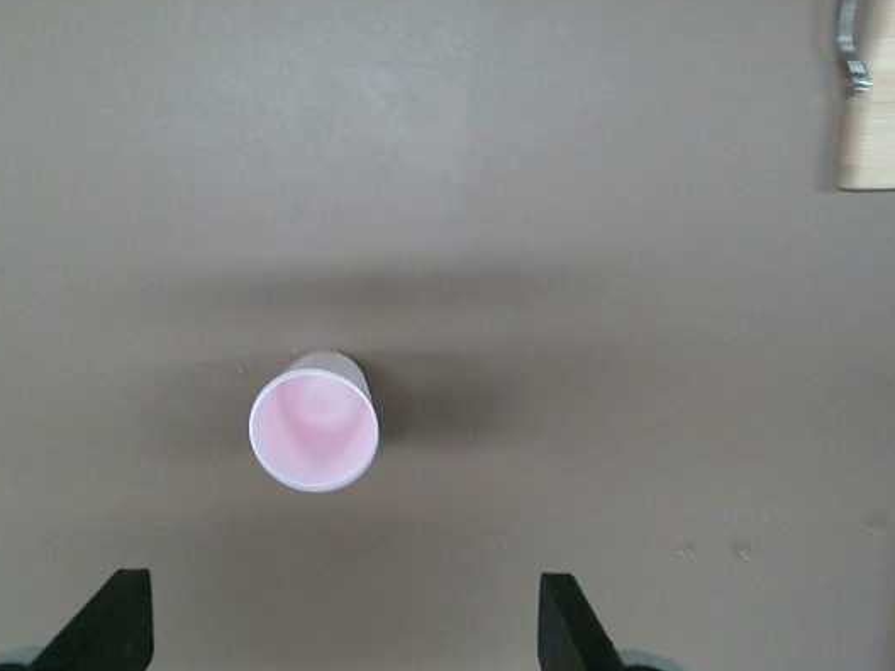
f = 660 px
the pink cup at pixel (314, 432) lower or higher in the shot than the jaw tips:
higher
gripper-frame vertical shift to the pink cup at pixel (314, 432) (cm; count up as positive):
-3.0
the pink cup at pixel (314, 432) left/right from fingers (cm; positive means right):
-4.3
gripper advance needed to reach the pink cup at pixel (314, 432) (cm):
29.7
